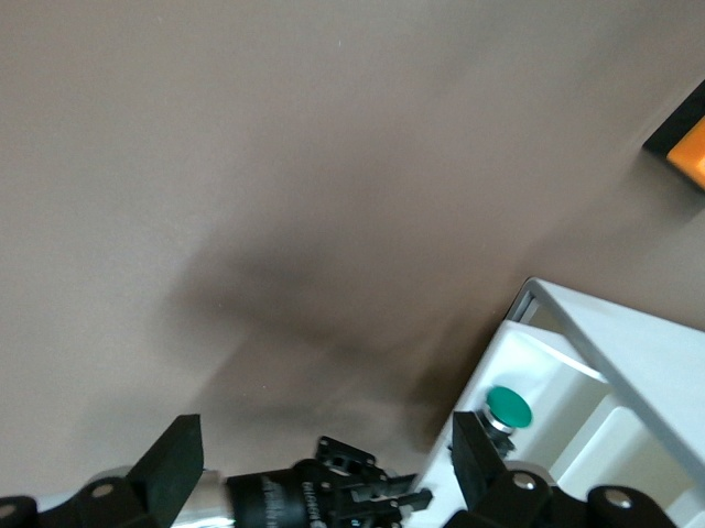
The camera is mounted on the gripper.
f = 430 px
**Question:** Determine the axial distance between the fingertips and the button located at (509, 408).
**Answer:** 182 mm

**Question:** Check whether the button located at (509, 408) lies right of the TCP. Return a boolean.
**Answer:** True

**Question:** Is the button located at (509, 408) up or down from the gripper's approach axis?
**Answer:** Down

